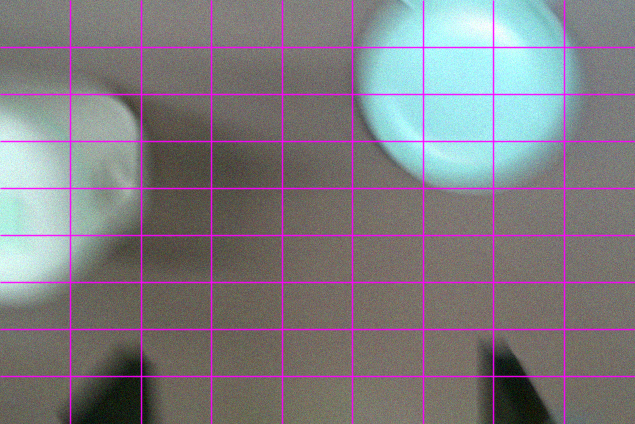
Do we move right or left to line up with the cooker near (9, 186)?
left
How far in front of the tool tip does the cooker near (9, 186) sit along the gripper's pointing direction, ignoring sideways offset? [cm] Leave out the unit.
26.8
